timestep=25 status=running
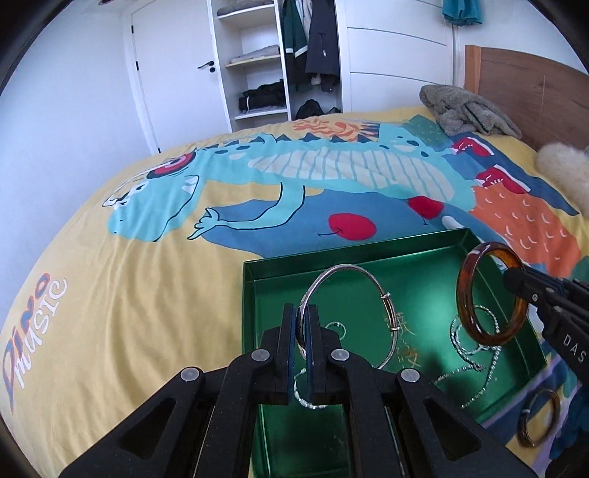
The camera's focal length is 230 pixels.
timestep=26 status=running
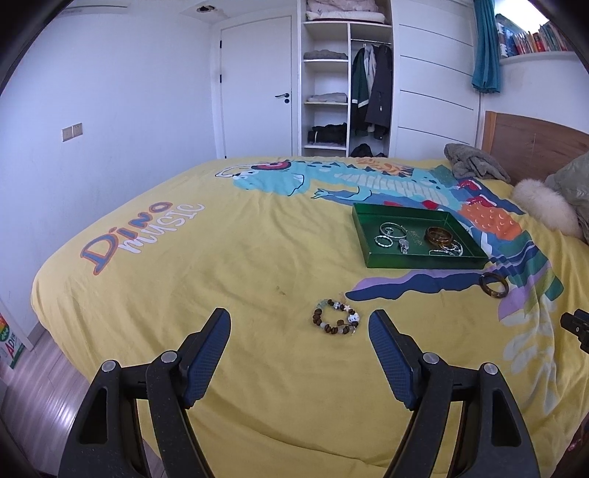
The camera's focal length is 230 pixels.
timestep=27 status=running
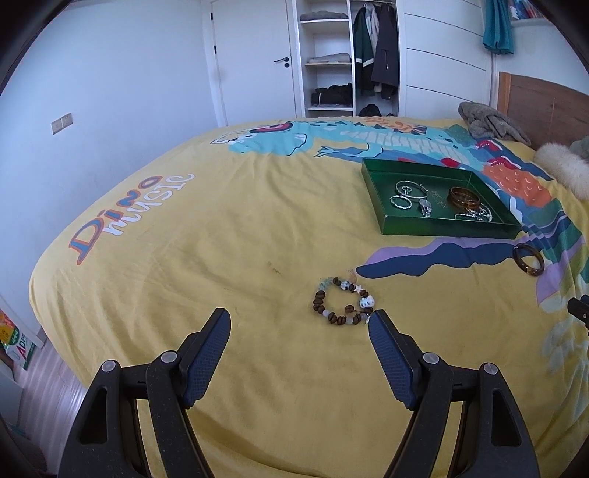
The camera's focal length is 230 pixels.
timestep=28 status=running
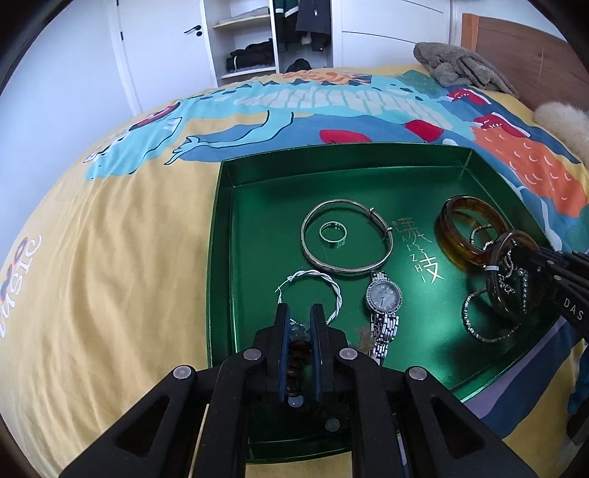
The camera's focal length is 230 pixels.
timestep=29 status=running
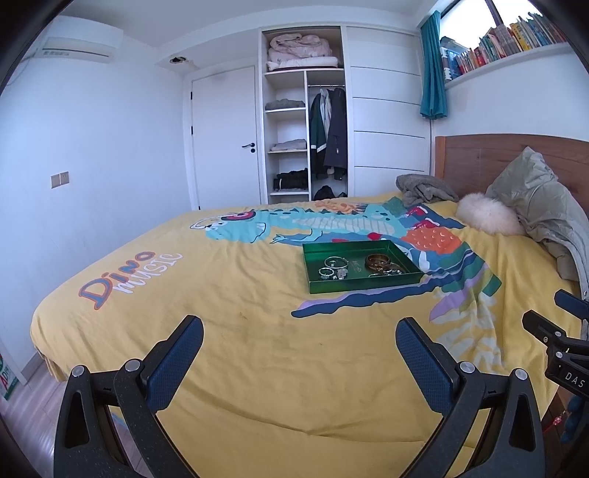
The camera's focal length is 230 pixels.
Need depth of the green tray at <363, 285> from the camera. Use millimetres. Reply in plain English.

Roughly 527 mm.

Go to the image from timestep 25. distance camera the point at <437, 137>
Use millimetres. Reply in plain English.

Roughly 541 mm.

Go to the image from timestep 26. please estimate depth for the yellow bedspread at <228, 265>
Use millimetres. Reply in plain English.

It's about 408 mm away.

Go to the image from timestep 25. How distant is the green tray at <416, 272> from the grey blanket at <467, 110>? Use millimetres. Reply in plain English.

I get 603 mm.

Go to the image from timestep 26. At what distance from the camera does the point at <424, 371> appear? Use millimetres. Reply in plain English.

That's 62 mm.

